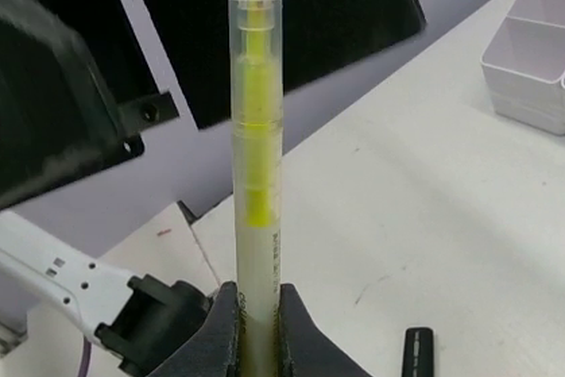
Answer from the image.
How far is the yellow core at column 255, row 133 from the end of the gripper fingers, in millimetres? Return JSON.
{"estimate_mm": 61}
